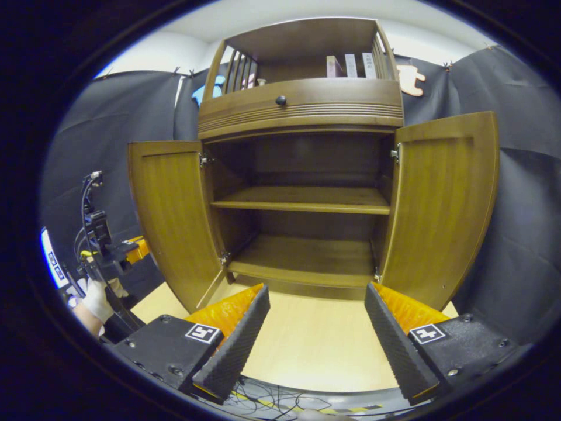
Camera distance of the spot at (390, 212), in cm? Approx. 39.9 cm.
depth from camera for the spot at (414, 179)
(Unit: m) Approx. 0.282 m.
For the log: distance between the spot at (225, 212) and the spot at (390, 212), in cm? Approx. 53.3 cm.
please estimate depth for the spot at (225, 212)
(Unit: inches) Approx. 25.7 in.
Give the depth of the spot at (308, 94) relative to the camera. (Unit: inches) Approx. 14.0 in.
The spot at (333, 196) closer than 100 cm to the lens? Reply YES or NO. YES.
